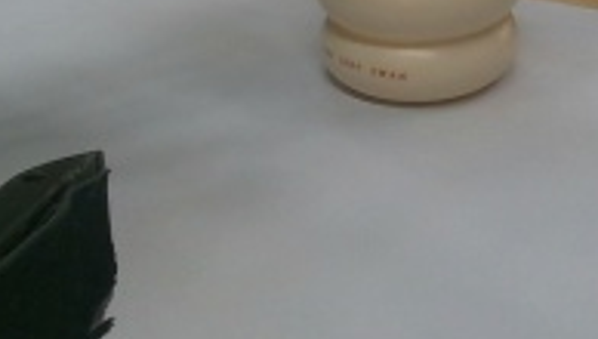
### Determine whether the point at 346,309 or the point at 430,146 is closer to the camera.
The point at 346,309

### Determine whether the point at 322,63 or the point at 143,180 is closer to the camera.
The point at 143,180

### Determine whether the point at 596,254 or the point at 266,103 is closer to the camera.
The point at 596,254

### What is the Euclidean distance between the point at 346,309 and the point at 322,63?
Roughly 18.7 cm

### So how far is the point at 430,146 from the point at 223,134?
Roughly 9.9 cm

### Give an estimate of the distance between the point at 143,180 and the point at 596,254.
Roughly 18.8 cm

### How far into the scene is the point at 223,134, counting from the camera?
Roughly 32.6 cm

